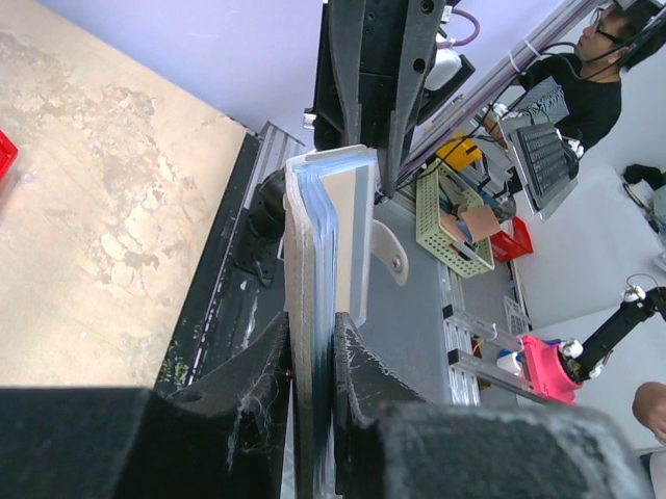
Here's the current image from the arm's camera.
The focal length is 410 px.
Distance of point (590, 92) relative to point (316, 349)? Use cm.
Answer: 172.1 cm
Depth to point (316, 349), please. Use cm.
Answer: 11.1 cm
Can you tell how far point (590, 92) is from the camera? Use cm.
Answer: 143.8 cm
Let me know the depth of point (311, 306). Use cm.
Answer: 10.9 cm
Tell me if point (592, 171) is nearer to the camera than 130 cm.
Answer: No
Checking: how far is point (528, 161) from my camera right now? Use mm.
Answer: 697 mm
